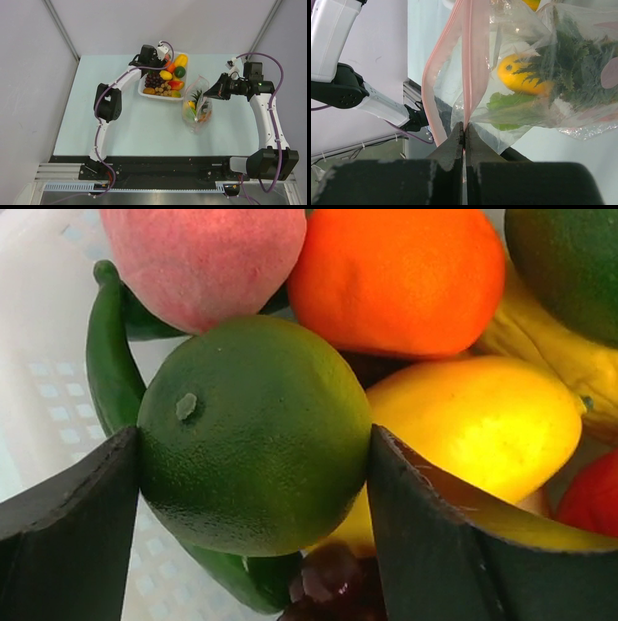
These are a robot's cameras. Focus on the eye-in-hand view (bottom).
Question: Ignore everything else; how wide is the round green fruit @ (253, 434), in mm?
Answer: Around 65mm across.

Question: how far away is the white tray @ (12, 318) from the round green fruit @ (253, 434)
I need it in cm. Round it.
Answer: Just about 11cm.

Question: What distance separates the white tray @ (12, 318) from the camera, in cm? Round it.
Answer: 18cm or so.

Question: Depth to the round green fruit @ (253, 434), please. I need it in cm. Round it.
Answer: Close to 12cm.

